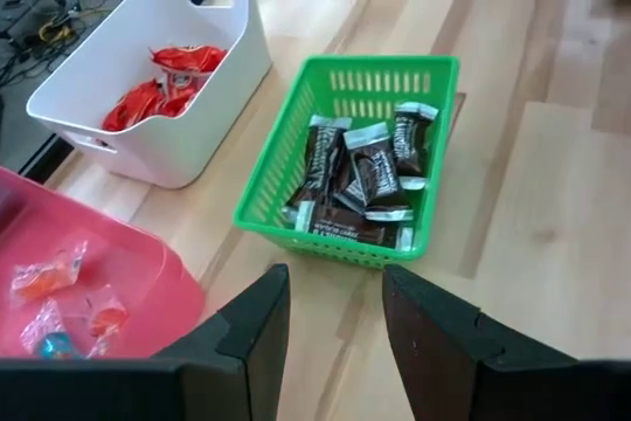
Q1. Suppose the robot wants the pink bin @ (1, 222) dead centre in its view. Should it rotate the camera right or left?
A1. left

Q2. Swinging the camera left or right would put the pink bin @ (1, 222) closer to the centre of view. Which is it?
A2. left

